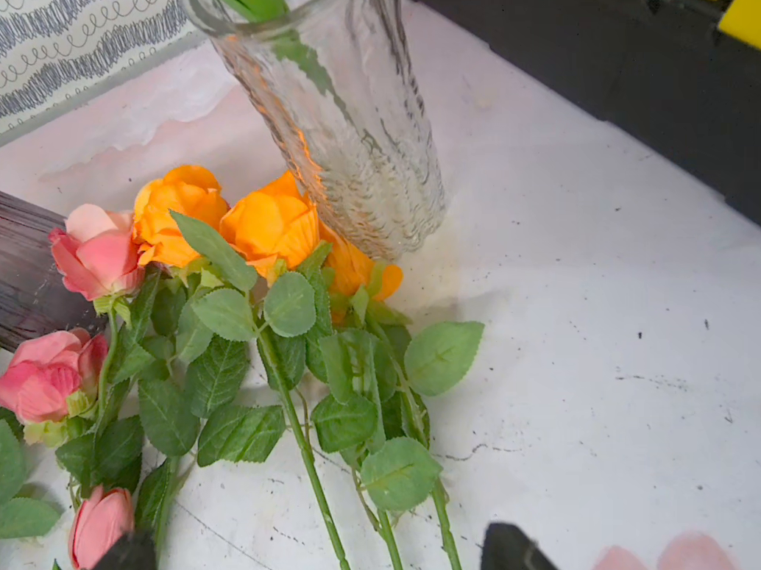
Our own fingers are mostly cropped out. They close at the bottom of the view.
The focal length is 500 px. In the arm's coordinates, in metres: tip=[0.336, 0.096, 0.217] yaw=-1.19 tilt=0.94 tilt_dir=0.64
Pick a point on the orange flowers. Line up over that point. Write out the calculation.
Orange flowers: pixel (270, 224)
Going straight down, the gripper lands at: (439, 532)
Gap right in the picture ≈ -0.070 m
Gap up in the picture ≈ 0.148 m
Picture right, in the arm's axes = (cos(yaw), sin(yaw)) = (cos(-1.19), sin(-1.19)) = (0.372, -0.928)
Picture up, in the arm's axes = (-sin(yaw), cos(yaw)) = (0.928, 0.372)
Move = gap right * picture right + gap up * picture up = -0.070 * (0.372, -0.928) + 0.148 * (0.928, 0.372) = (0.111, 0.120) m
New position = tip + move = (0.336, 0.096) + (0.111, 0.120) = (0.447, 0.216) m
Length of the move = sqrt(0.111^2 + 0.120^2) = 0.163 m
Lined up already (within 0.02 m)? 0.163 >= 0.02, so no
